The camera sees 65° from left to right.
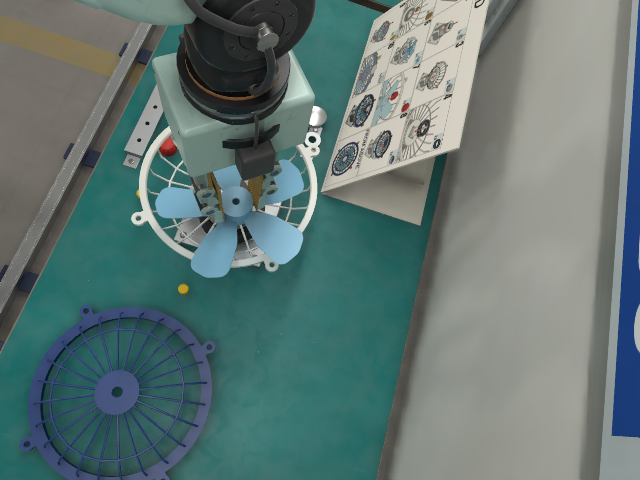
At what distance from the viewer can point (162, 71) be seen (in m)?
0.408

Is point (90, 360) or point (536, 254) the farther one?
point (90, 360)

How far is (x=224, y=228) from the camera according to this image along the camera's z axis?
656mm

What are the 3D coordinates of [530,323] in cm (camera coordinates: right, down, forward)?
(21.4, 8.5, 50.7)

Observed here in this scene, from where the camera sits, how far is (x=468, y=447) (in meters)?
0.552

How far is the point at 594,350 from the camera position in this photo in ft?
1.306

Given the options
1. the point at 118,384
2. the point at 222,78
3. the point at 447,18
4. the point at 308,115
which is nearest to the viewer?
the point at 222,78

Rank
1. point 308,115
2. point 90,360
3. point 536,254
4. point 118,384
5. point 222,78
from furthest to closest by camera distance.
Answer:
1. point 90,360
2. point 118,384
3. point 536,254
4. point 308,115
5. point 222,78

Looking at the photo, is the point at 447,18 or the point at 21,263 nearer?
the point at 447,18

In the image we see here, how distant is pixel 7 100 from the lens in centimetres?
170.0

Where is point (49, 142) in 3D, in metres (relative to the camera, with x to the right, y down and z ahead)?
(-0.907, -0.327, 1.675)

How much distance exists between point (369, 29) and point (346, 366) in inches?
27.23

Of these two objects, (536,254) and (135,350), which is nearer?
(536,254)

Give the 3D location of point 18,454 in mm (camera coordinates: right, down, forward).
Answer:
(-425, 302, 704)

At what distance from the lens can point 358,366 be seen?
818mm

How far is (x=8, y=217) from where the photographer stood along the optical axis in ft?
5.164

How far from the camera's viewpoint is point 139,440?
0.733 meters

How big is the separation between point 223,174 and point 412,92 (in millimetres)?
346

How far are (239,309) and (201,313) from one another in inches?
2.39

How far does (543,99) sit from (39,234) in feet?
4.793

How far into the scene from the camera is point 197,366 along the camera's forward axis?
779 millimetres

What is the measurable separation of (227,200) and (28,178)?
1286 millimetres

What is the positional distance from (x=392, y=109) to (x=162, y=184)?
0.414 m
